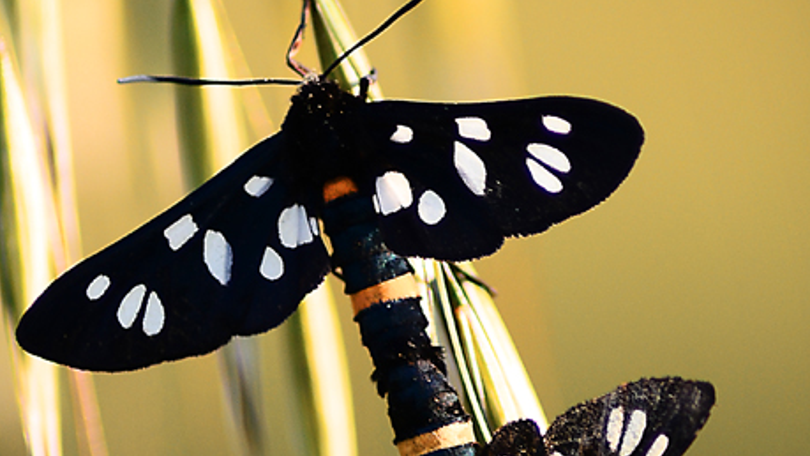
The camera sees the black moth with white spots at pixel (x=283, y=214) at a depth of 0.06 meters.
The estimate for the length of the black moth with white spots at pixel (x=283, y=214) is 0.03 meters.
